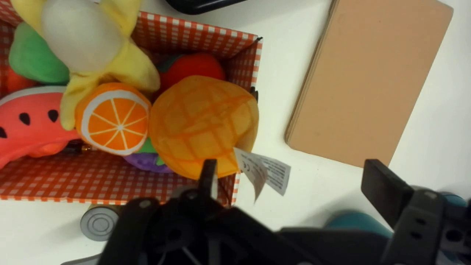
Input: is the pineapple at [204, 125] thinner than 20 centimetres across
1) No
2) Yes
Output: 2
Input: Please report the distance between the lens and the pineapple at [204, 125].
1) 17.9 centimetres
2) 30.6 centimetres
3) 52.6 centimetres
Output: 1
